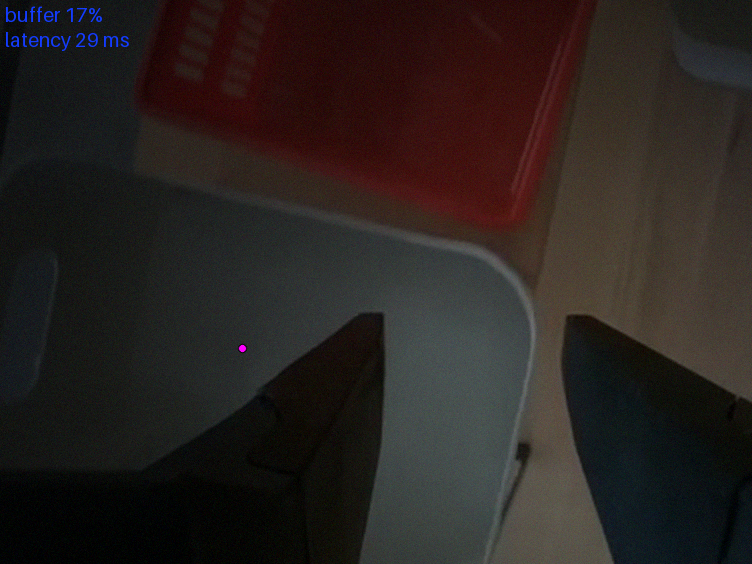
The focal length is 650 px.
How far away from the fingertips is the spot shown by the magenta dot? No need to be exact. Roughly 20cm
